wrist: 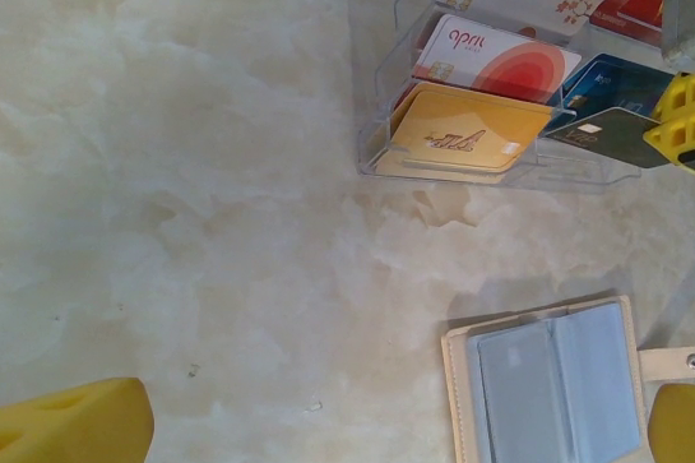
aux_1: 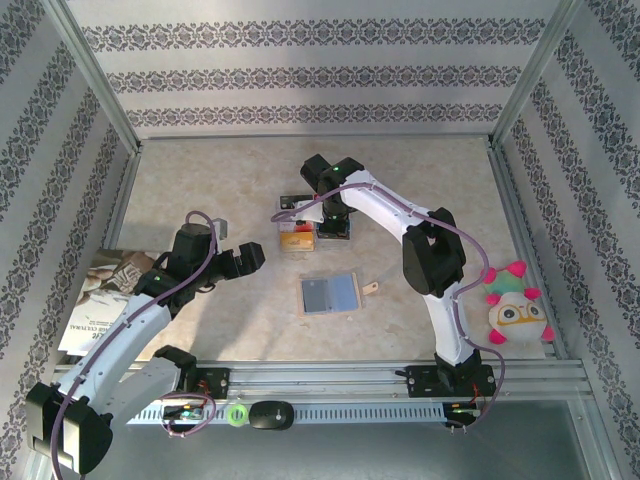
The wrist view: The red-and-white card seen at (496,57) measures 3.1 cm across.
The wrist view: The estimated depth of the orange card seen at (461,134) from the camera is 25.5 cm.
